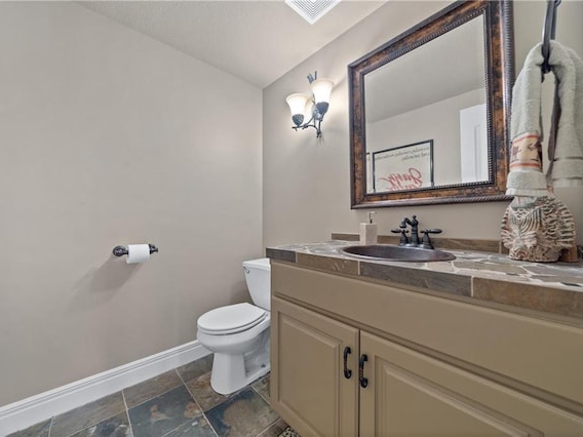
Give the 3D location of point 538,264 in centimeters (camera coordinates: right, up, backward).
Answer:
(80, -15, -79)

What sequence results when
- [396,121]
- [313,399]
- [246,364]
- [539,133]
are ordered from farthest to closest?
[246,364], [396,121], [313,399], [539,133]

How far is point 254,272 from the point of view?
178 cm

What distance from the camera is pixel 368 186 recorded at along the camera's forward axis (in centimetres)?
150

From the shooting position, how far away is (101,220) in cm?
147

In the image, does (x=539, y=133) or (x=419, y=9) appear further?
(x=419, y=9)

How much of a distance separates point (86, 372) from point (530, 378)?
6.54 ft

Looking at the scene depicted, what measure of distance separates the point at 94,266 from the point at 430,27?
225 cm

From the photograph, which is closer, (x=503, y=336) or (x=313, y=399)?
(x=503, y=336)

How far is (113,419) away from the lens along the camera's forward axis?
4.20 feet

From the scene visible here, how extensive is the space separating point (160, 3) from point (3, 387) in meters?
2.17

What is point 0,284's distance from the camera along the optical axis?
3.93ft

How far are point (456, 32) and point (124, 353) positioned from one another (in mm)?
2563

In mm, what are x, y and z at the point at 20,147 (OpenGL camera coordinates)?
(-1381, 363, -1243)

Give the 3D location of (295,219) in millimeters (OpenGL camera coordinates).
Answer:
(28, -5, -1948)

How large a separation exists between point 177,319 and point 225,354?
1.68 ft

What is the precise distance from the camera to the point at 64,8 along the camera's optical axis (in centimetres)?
135

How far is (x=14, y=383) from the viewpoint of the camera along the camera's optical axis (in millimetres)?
1226

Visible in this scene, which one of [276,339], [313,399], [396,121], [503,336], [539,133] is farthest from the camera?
[396,121]

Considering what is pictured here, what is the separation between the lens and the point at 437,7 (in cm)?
121

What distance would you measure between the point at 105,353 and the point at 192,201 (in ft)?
3.55

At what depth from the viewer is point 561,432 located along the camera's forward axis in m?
0.50

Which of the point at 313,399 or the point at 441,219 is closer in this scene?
the point at 313,399
